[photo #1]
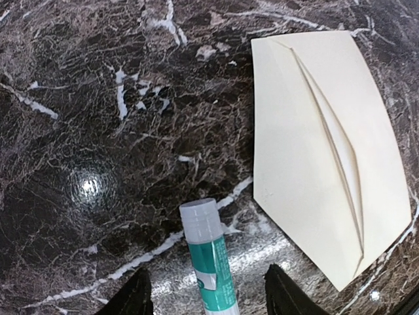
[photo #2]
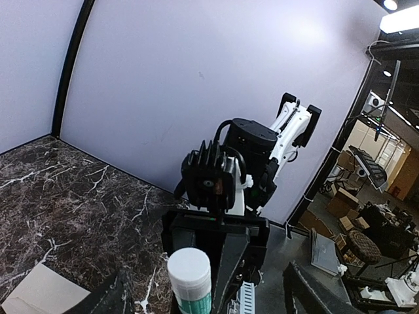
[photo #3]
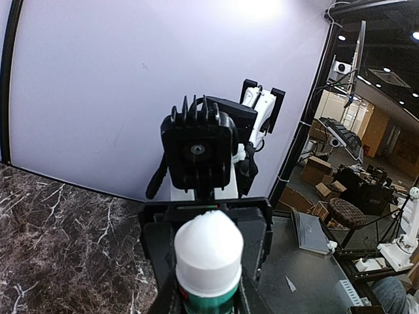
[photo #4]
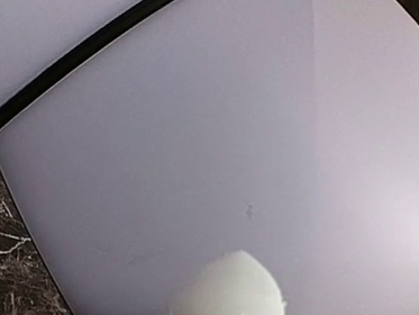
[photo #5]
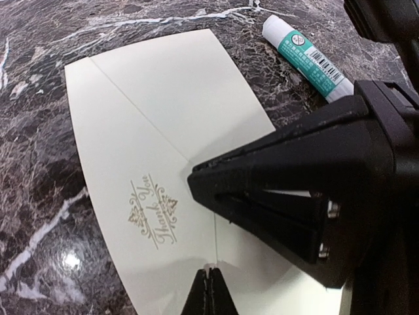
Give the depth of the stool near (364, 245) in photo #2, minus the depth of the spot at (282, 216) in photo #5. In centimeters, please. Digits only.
107.9
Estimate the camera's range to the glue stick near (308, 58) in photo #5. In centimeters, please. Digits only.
13.5
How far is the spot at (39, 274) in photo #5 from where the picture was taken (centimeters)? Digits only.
8.3
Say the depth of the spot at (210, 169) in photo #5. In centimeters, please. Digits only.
9.2
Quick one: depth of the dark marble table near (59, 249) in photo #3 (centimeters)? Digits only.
40.2
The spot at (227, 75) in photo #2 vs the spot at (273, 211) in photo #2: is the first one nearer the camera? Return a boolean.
true
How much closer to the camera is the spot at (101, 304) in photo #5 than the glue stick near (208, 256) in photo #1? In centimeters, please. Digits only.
4.1
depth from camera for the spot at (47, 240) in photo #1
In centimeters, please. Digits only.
13.5
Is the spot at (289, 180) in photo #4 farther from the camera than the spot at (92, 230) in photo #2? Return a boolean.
true
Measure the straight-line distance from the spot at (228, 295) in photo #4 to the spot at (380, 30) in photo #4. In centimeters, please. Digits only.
84.2
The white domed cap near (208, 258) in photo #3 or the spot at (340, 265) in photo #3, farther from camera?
spot at (340, 265) in photo #3
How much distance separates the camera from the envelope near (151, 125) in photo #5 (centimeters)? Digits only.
12.0
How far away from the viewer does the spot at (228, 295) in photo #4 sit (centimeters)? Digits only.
6.3
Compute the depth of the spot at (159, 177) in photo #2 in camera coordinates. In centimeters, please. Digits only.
81.3
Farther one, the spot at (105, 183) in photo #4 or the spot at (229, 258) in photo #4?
spot at (105, 183) in photo #4
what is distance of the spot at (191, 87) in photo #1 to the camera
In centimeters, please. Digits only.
15.5
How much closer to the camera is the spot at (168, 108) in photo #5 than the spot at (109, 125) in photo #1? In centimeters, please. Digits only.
2.2
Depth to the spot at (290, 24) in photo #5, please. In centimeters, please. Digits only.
17.7
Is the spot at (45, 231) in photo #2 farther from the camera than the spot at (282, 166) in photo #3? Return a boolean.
false
